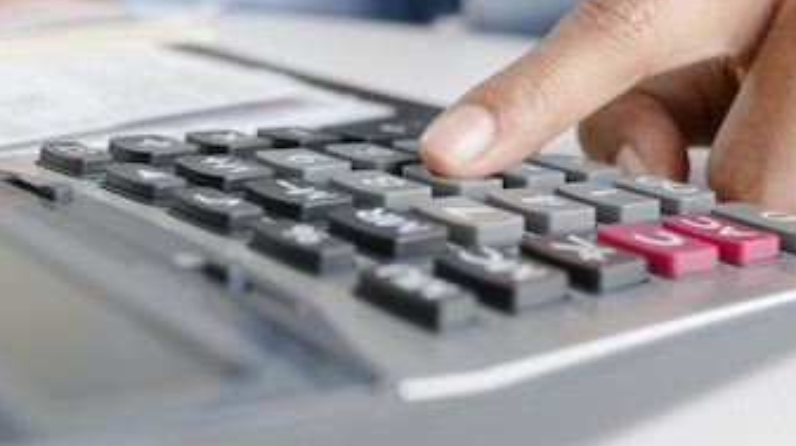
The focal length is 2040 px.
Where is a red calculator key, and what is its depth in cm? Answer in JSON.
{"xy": [728, 237], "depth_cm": 32.1}
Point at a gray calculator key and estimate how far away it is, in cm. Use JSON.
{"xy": [504, 277], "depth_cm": 28.4}
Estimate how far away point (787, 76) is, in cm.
37.5
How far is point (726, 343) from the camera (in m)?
0.30
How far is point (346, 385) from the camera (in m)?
0.25
